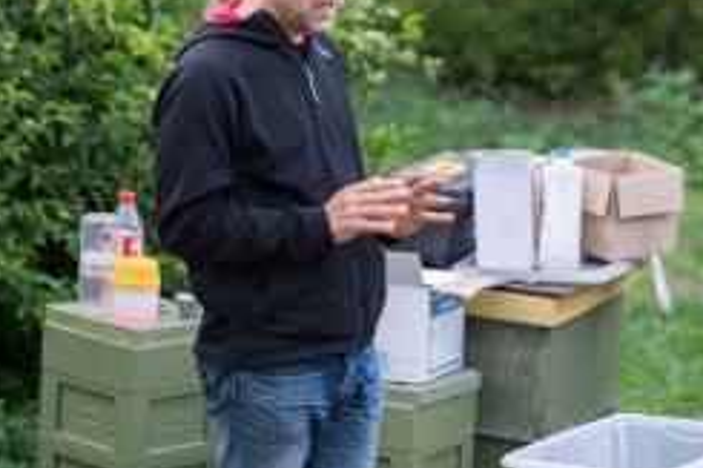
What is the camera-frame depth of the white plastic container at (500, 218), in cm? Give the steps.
Opposite edges: (504, 149), (504, 272)
Real size across the line of sight: about 31.8 cm
Size in pixels = 272 - 149 = 123 px
Focal length: about 2480 px
Depth = focal length * real size / size in pixels = 2480 * 31.8 / 123 = 641.2 cm
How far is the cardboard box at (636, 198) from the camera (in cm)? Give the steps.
Opposite edges: (629, 150), (629, 261)
Real size across the line of sight: about 29.1 cm
Size in pixels = 261 - 150 = 111 px
Depth = focal length * real size / size in pixels = 2480 * 29.1 / 111 = 650.2 cm
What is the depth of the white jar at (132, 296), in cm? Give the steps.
Opposite edges: (138, 254), (133, 328)
Real size across the line of sight: about 18.4 cm
Size in pixels = sqrt((138 - 133)^2 + (328 - 254)^2) = 74 px
Depth = focal length * real size / size in pixels = 2480 * 18.4 / 74 = 616.6 cm
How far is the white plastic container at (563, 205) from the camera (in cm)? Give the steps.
Opposite edges: (562, 155), (559, 272)
Real size across the line of sight: about 30.7 cm
Size in pixels = sqrt((562 - 559)^2 + (272 - 155)^2) = 117 px
Depth = focal length * real size / size in pixels = 2480 * 30.7 / 117 = 650.7 cm
